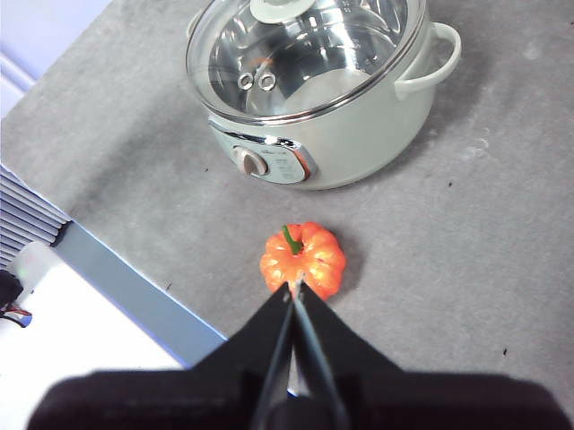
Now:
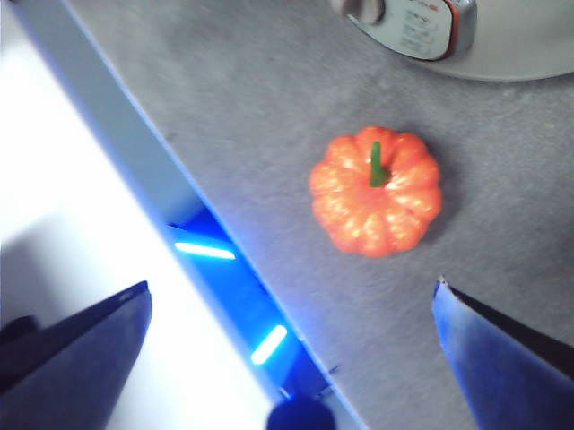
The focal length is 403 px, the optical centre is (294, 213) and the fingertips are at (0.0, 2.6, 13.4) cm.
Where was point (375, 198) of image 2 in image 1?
[298, 260]
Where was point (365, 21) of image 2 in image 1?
[261, 174]
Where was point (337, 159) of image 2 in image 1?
[270, 247]
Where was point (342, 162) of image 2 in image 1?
[273, 248]
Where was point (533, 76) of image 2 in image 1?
[364, 172]
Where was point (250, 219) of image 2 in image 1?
[233, 319]
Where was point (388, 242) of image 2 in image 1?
[315, 283]
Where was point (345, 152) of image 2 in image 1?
[273, 242]
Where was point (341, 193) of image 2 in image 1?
[277, 265]
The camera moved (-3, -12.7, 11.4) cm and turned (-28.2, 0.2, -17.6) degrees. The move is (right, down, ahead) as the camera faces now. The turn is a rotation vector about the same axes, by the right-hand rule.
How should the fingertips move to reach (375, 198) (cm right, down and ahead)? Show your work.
Same point in image 1: (298, 260)
Lens distortion: small
Without the rotation = (298, 260) rotated by (28.2, -0.2, 17.6) degrees = (314, 56)
Shift in y = 56 - 198 = -142 px
Pixels from centre = 56 - 213 = -157 px
Depth = (focal length · move down - pixels from centre · move ahead) / shift = (403 · (-12.7) - (-157) · 11.4) / (-142) = (-5118.1 - (-1789.8)) / (-142) = -3328.3 / (-142) = 23.4 cm
Right of the camera = (x - centre x) · depth / focal length = (375 - 294) · 23.4 / 403 = 4.7 cm
Down from the camera = (y - centre y) · depth / focal length = (198 - 213) · 23.4 / 403 = -0.9 cm
Offset = (right, down, depth) - fingertips = (4.7, -0.9, 23.4) - (0.0, 2.6, 13.4) = (4.7, -3.5, 10.0) cm
Between the fingers? no
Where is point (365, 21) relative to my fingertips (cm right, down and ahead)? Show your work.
Same point in image 1: (261, 174)
Lens distortion: small
Without the rotation = (261, 174) rotated by (28.2, -0.2, 17.6) degrees = (304, -64)
Shift in y = -64 - 21 = -85 px
Pixels from centre = -64 - 213 = -277 px
Depth = (focal length · move down - pixels from centre · move ahead) / shift = (403 · (-12.7) - (-277) · 11.4) / (-85) = (-5118.1 - (-3157.8)) / (-85) = -1960.3 / (-85) = 23.1 cm
Right of the camera = (x - centre x) · depth / focal length = (365 - 294) · 23.1 / 403 = 4.1 cm
Down from the camera = (y - centre y) · depth / focal length = (21 - 213) · 23.1 / 403 = -11.0 cm
Offset = (right, down, depth) - fingertips = (4.1, -11.0, 23.1) - (0.0, 2.6, 13.4) = (4.1, -13.6, 9.7) cm
Between the fingers? no
